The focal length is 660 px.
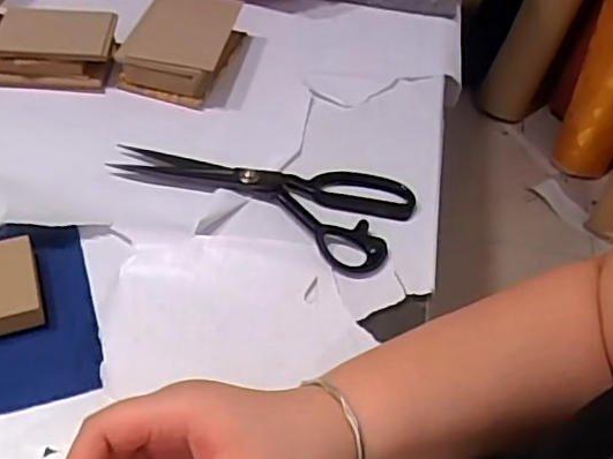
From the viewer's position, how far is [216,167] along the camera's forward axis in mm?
548

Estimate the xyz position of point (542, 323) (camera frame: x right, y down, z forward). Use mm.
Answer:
(143, 57, 407)

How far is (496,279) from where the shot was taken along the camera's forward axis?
147.4 centimetres

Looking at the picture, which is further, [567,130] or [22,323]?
[567,130]

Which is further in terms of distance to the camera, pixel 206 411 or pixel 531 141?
pixel 531 141

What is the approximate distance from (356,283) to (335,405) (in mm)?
158

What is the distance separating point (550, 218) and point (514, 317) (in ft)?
4.095

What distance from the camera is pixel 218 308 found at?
466 millimetres

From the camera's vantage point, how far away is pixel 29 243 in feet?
1.533

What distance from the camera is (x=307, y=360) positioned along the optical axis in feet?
1.478

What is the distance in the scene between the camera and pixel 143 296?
46.5 centimetres

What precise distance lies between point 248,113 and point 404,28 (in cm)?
23.9

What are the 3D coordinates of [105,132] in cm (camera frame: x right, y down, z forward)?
(-17.4, -8.4, 56.6)

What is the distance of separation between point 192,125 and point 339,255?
0.192 metres

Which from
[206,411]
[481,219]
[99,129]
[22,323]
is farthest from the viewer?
[481,219]

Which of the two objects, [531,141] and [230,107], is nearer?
[230,107]

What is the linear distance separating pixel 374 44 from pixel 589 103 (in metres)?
1.080

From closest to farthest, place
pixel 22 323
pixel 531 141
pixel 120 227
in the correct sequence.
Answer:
pixel 22 323 → pixel 120 227 → pixel 531 141

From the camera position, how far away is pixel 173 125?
1.939ft

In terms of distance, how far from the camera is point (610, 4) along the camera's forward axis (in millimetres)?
1571

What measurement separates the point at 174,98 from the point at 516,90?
4.926 ft

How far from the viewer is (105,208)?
1.668 feet

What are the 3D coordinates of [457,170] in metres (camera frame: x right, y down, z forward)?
(0.370, -0.146, 1.633)
